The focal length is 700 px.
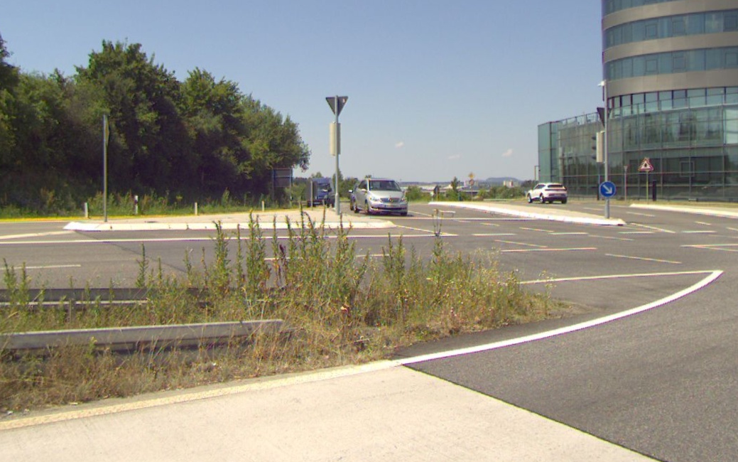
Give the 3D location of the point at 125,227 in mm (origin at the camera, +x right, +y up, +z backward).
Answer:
(-5927, 81, -16448)

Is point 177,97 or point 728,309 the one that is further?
point 177,97

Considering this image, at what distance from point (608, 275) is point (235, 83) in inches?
1939

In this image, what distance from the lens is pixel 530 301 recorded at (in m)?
9.13

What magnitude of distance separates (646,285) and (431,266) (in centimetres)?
409

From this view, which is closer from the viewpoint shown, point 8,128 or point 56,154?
point 8,128

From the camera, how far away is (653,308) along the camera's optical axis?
8.86 meters

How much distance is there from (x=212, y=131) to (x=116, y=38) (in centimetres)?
1036

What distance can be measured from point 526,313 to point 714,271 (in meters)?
6.02

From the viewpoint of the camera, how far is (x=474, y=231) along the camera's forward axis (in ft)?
62.8

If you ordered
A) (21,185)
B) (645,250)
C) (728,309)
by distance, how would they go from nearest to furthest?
(728,309) → (645,250) → (21,185)

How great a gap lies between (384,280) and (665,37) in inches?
2959

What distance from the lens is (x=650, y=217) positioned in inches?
1111

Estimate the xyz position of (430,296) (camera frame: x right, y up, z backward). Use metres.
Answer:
(0.69, -0.73, -8.42)

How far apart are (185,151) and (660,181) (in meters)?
44.7

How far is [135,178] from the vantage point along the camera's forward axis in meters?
43.2

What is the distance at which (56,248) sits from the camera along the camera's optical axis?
39.1ft

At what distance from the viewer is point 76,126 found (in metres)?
38.2

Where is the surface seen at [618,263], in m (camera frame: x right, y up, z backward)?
(4.42, -0.52, -13.31)

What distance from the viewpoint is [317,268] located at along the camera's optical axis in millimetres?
6949

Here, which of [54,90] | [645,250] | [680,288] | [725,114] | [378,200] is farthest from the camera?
[725,114]

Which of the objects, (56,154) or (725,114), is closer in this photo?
(56,154)

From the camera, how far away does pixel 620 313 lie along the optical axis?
835 centimetres
